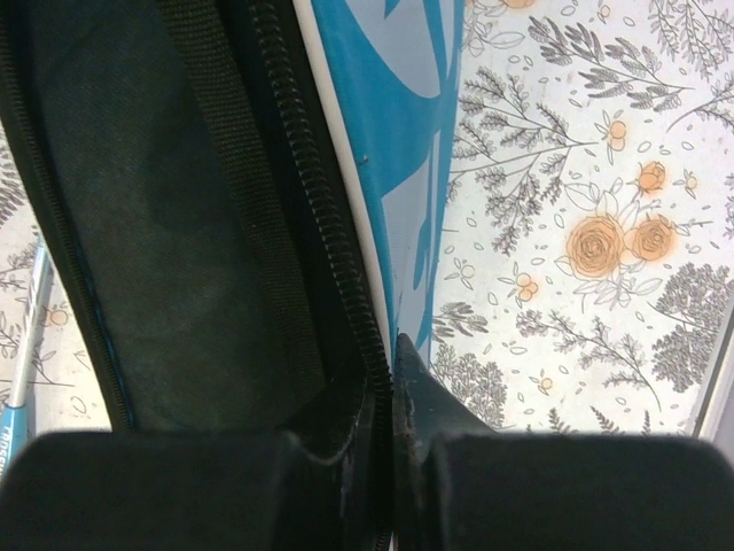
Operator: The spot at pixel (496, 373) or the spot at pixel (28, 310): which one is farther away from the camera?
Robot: spot at pixel (496, 373)
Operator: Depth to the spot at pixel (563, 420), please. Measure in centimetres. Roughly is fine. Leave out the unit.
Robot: 32
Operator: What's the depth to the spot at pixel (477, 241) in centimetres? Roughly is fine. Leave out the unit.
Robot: 29
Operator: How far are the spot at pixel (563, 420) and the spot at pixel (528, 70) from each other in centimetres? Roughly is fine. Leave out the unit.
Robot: 22
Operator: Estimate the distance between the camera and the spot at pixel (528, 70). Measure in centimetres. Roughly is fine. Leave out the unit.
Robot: 28
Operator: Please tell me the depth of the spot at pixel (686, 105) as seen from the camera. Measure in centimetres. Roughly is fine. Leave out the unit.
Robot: 30
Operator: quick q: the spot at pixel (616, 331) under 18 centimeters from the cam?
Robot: no
